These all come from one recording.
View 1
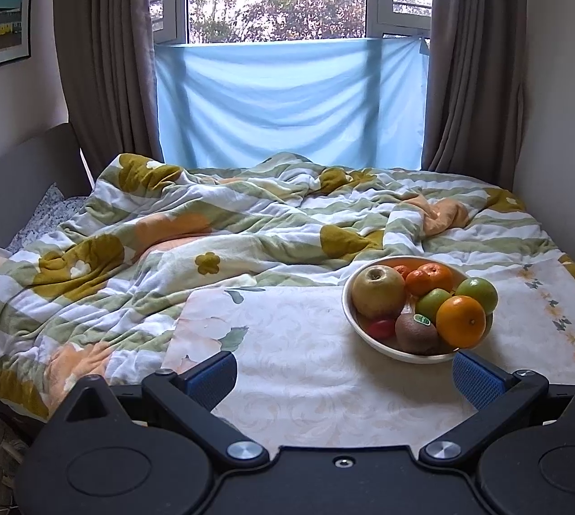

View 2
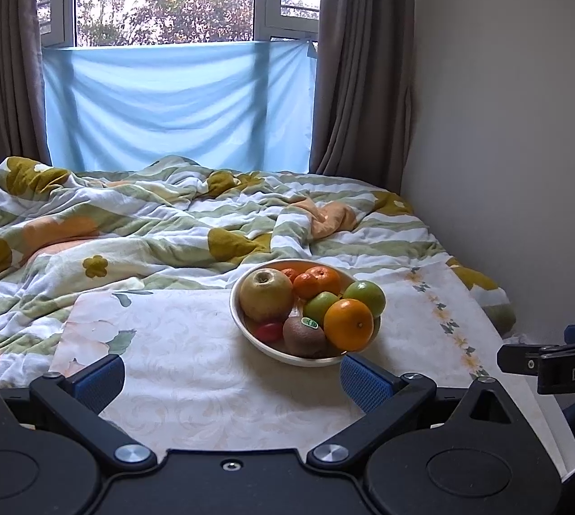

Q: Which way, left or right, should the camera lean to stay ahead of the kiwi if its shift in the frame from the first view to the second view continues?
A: left
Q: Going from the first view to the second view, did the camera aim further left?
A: no
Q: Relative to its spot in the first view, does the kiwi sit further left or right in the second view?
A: left
